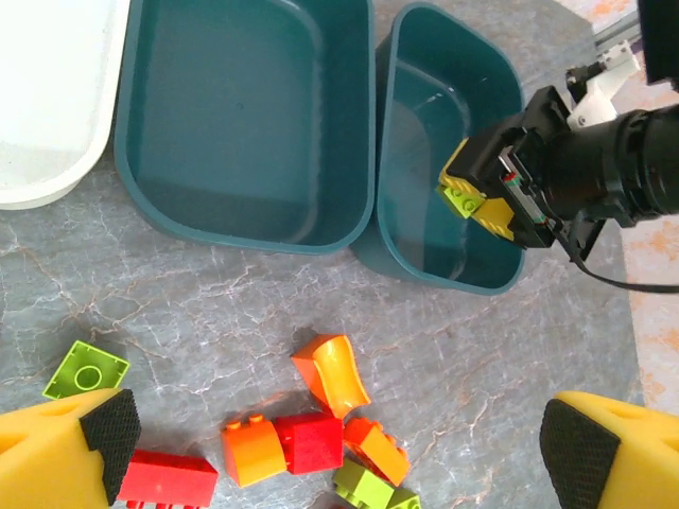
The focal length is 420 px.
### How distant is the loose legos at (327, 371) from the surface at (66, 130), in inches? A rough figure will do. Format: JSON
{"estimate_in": 9}

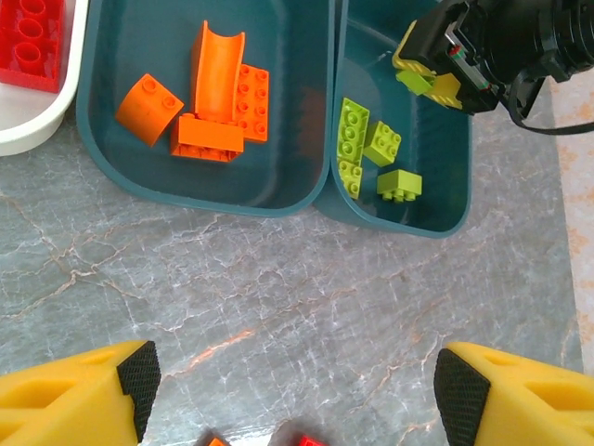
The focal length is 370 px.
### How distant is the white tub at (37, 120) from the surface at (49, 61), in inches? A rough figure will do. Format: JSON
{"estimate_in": 3}

